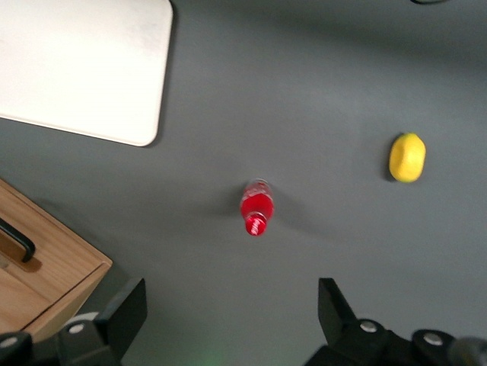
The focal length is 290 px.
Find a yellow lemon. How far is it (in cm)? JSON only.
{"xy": [408, 152], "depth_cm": 49.2}
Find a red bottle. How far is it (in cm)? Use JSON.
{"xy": [256, 203], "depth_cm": 42.6}
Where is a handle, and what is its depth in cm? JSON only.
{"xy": [5, 226], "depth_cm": 46.8}
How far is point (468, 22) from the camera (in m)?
0.490
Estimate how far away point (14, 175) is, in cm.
59.1
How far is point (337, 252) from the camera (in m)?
0.589
